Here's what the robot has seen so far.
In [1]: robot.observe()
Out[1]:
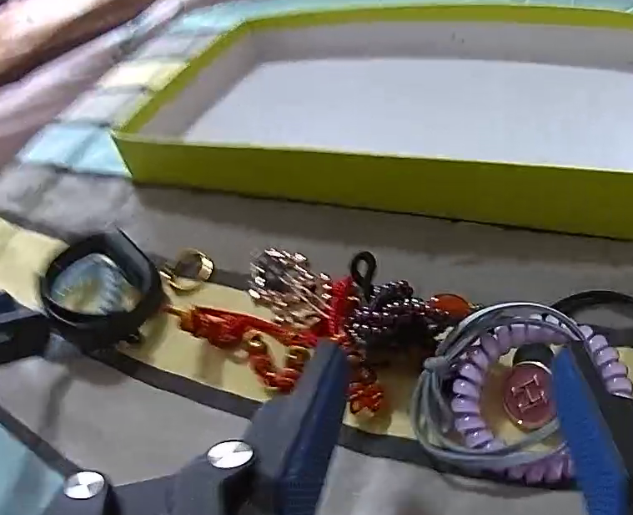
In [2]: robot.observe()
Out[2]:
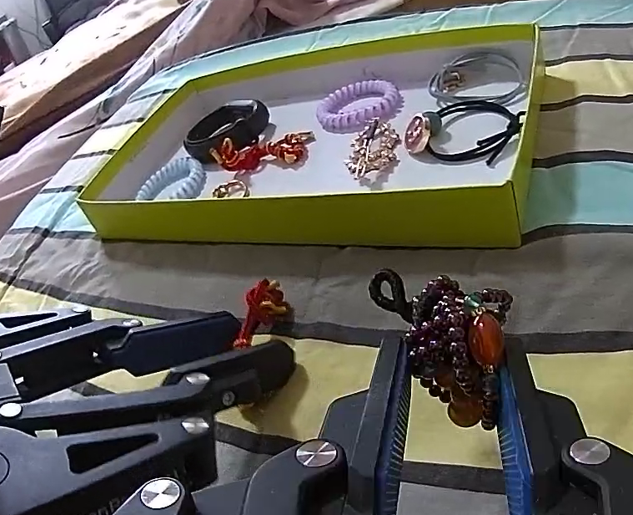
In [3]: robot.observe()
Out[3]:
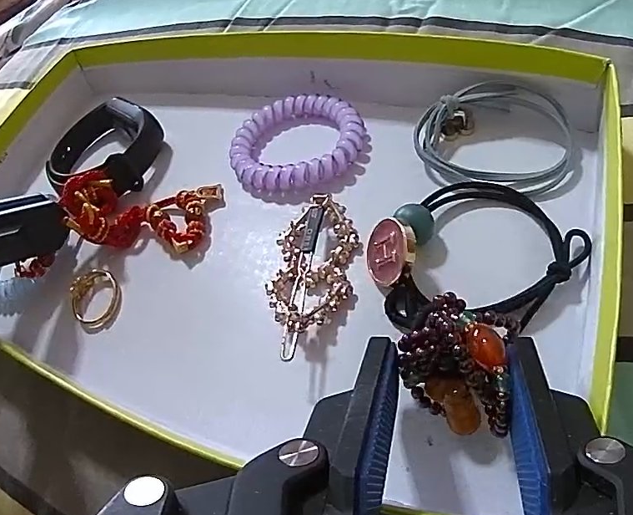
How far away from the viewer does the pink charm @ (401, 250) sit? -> 148 mm.
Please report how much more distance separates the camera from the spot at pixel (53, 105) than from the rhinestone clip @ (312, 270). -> 91 mm.
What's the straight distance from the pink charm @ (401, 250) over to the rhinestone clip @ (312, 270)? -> 32 mm.
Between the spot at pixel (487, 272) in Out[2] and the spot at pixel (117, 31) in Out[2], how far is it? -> 1444 mm.
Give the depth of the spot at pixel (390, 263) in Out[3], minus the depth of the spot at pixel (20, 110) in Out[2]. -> -815 mm.
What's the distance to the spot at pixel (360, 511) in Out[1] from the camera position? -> 136 mm.
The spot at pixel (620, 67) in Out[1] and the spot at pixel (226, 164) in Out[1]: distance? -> 225 mm.
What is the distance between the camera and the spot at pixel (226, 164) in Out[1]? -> 238 mm.
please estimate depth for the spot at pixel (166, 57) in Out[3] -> 235 mm.
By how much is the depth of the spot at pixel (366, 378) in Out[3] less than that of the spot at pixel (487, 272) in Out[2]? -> 86 mm.
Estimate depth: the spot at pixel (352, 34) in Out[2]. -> 418 mm.
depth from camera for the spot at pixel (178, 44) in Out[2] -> 731 mm.
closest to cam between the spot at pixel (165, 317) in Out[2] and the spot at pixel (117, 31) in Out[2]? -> The spot at pixel (165, 317) in Out[2].
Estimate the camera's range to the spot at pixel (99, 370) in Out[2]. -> 183 mm.
